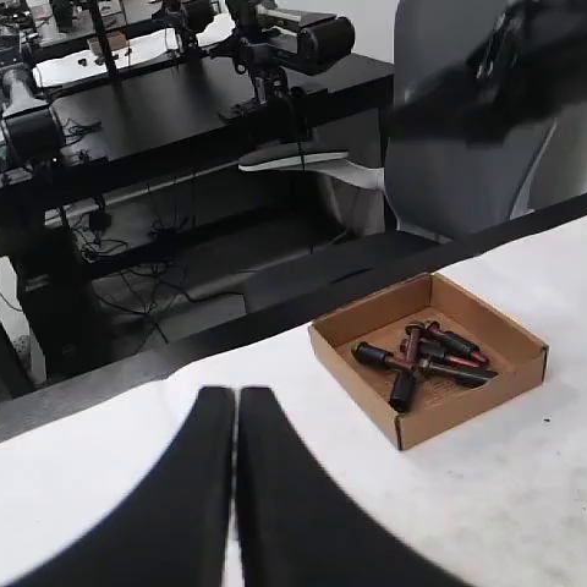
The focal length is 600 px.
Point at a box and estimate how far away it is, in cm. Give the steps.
Pixel: (449, 415)
Edges: (347, 392), (504, 315)
Apparent size = √((504 - 347)² + (392 - 315)²) = 175 px
True size ≈ 15.9 cm
Distance = focal length × true size / apparent size = 600 × 15.9 / 175 = 54.5 cm
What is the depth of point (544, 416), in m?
0.501
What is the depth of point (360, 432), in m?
0.527
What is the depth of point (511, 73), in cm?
31.2
